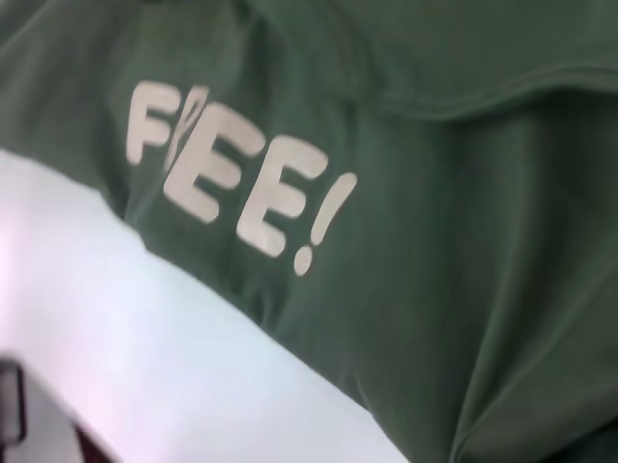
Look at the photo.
Along the viewing direction, how far away is pixel x=52, y=293? Tell me briefly.
=> Roughly 40.1 cm from the viewpoint.
Which of pixel x=148, y=371 and pixel x=21, y=347 is at the front, depth-wise? Answer in a sentence.
=> Pixel x=148, y=371 is closer to the camera.
If I'm looking through this camera, how far away is pixel x=467, y=99? Tell me briefly.
=> Close to 22.5 cm.
Taking 20 cm as the threshold, is pixel x=103, y=388 beyond it from the camera?
=> Yes.
Estimate how far from the lens pixel x=480, y=95 is. Answer in a sentence.
=> That's 22.2 cm.
Quick one: depth of pixel x=164, y=370? Tell me briefly.
=> About 32.4 cm from the camera.
